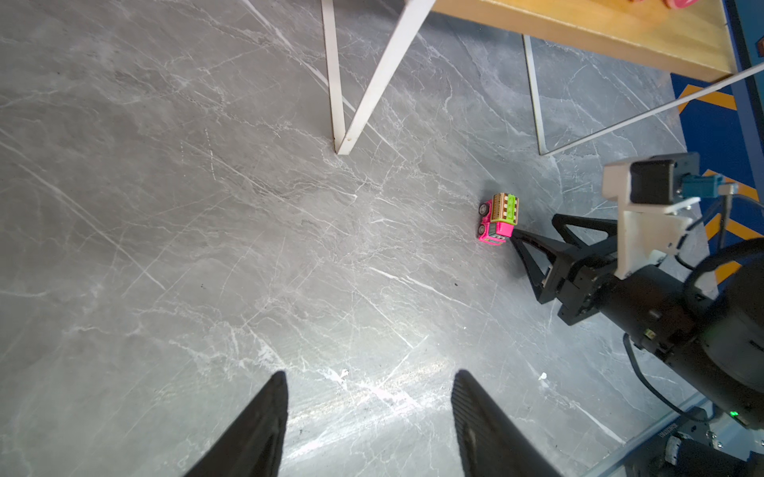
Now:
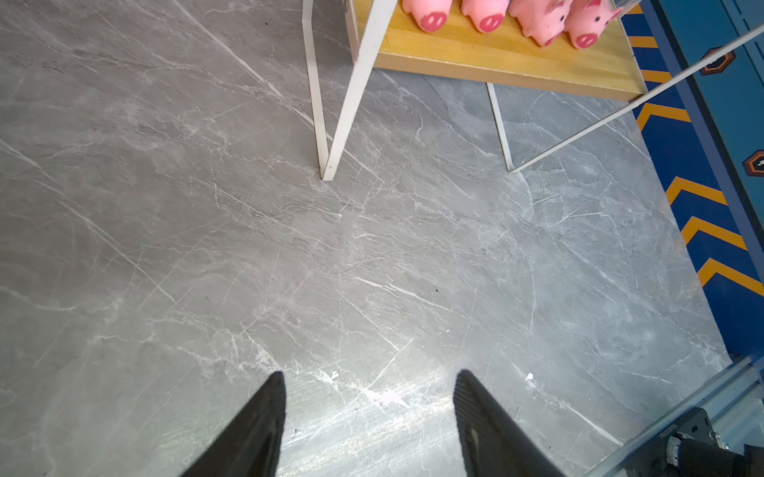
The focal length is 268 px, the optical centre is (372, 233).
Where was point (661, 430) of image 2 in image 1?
[662, 429]
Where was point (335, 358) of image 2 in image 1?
[345, 356]
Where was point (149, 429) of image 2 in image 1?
[139, 431]
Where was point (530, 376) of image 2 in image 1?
[544, 375]
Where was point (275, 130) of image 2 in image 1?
[282, 89]
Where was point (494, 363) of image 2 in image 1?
[509, 362]
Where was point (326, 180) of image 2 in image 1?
[341, 154]
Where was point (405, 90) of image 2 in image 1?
[434, 50]
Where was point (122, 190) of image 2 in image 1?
[97, 153]
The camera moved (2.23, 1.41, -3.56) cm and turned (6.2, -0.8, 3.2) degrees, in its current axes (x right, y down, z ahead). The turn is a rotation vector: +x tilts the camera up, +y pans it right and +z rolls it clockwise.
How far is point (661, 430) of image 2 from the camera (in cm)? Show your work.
Match in image 1: (662, 429)
Lens distortion: small, but non-square pixels can throw off triangulation
Estimated depth ~ 39.0 cm
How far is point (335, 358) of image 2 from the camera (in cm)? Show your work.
Match in image 1: (345, 356)
Lens distortion: small, but non-square pixels can throw off triangulation
Estimated depth ~ 26.6 cm
